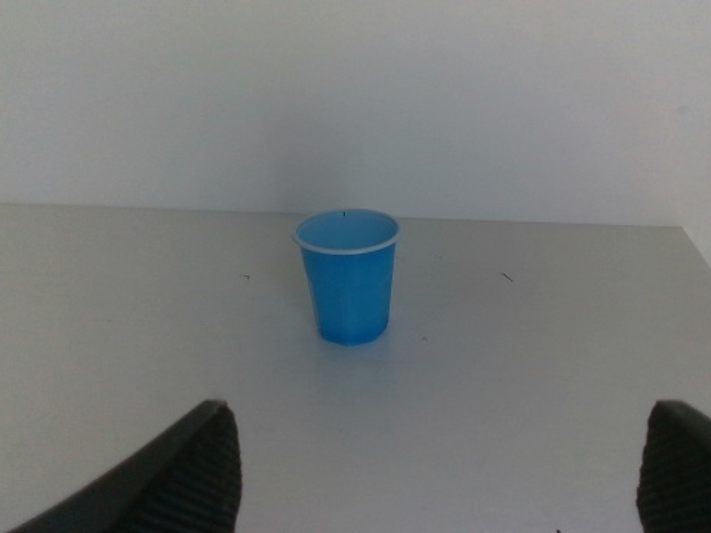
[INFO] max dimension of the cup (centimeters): 9.2
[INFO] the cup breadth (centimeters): 5.5
